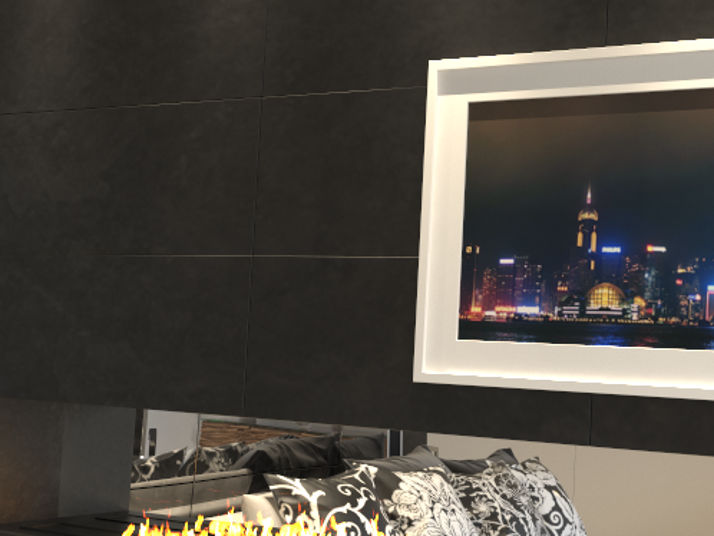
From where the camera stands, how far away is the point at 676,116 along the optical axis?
114 inches

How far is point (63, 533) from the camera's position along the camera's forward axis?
3813mm

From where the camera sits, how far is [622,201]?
293 centimetres

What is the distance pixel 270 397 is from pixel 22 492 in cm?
113

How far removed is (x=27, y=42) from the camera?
12.8 feet

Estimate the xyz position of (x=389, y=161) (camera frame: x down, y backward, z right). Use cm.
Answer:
(-27, -325, 8)

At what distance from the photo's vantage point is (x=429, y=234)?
3.15 metres

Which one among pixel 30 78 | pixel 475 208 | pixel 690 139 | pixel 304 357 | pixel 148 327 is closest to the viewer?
pixel 690 139

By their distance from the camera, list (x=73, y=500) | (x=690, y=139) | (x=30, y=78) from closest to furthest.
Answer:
(x=690, y=139), (x=30, y=78), (x=73, y=500)

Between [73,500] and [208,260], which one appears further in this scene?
[73,500]

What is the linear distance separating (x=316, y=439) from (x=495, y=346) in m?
0.87

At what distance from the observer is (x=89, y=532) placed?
3.88 meters

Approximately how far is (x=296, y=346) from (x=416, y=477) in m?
0.54

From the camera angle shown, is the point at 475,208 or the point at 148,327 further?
the point at 148,327

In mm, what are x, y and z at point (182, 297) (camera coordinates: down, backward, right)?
(82, -3536, -485)

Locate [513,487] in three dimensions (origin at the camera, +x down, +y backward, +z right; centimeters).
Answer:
(59, -340, 42)

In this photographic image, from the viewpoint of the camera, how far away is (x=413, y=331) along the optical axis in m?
3.17

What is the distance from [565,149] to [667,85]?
0.28 meters

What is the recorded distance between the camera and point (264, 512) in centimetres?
357

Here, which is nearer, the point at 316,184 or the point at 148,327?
the point at 316,184

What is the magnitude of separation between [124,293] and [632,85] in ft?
5.13

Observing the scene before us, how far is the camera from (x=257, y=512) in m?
3.58

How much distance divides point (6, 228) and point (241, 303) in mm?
913
